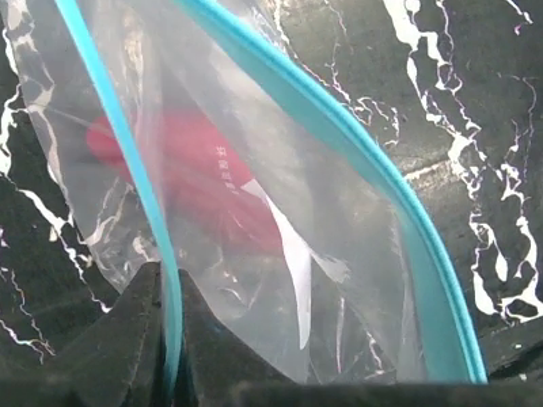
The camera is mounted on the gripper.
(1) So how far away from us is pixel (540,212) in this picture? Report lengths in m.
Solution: Estimated at 0.347 m.
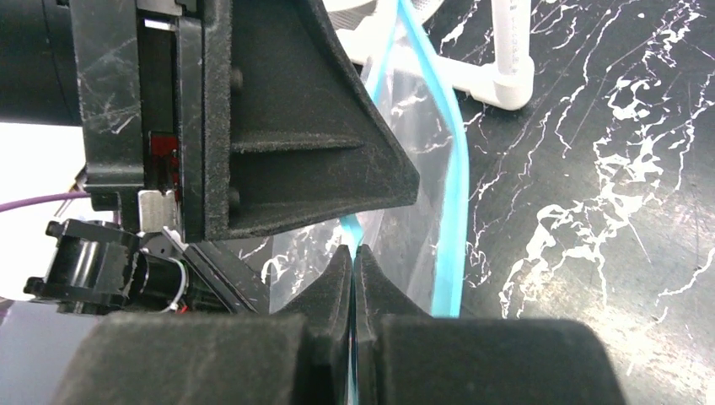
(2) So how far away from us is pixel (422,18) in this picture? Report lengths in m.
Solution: Estimated at 0.424 m.
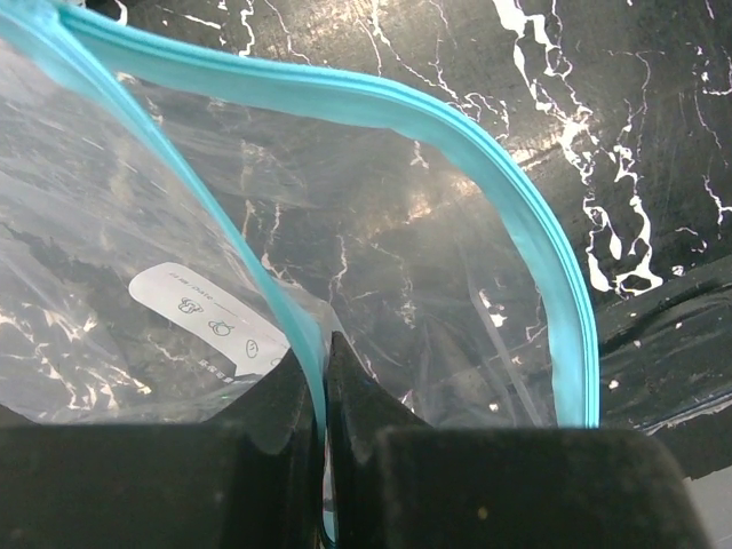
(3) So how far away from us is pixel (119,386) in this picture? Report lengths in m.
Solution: Estimated at 0.290 m.
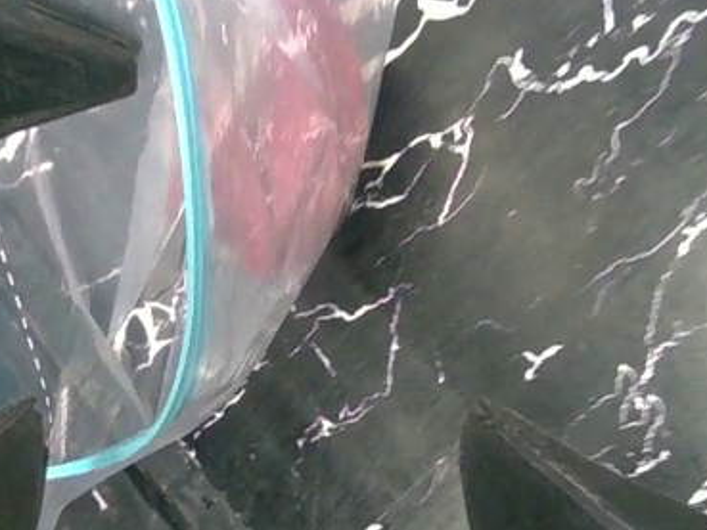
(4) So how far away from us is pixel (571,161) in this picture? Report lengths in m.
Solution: Estimated at 0.307 m.
